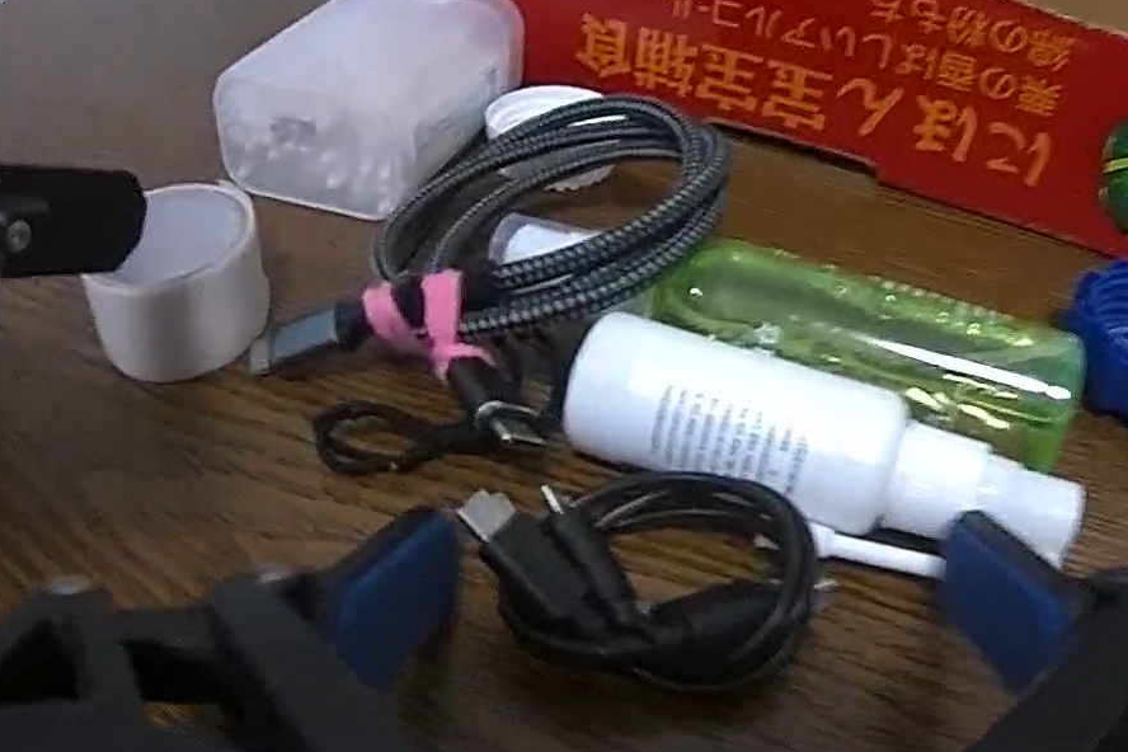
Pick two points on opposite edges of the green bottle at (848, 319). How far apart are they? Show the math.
True size ≈ 8.6 cm
Opposite edges: (691, 257), (1076, 411)
Size in the image = √((1076 - 691)² + (411 - 257)²) = 415 px
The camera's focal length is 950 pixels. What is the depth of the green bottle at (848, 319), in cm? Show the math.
Depth = focal length · true size / size in the image = 950 · 8.6 / 415 = 19.7 cm
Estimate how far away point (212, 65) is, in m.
0.331
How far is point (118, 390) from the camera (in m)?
0.187
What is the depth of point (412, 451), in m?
0.182
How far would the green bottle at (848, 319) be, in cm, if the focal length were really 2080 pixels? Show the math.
Depth = focal length · true size / size in the image = 2080 · 8.6 / 415 = 43.1 cm
